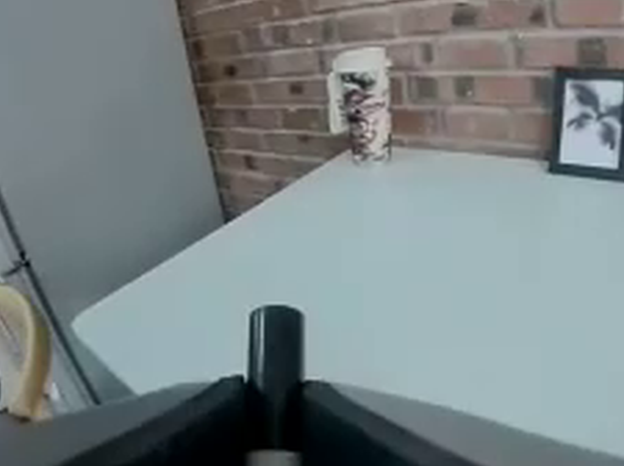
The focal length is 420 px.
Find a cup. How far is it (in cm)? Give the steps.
Position in the image: (359, 73)
Edge pixels: (359, 48), (359, 162)
Span in the image = 162 - 48 = 114 px
Actual span ~ 17.7 cm
Distance = focal length * actual span / span in the image = 420 * 17.7 / 114 = 65.2 cm
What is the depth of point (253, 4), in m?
0.812
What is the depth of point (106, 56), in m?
0.753
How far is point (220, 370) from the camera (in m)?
0.324
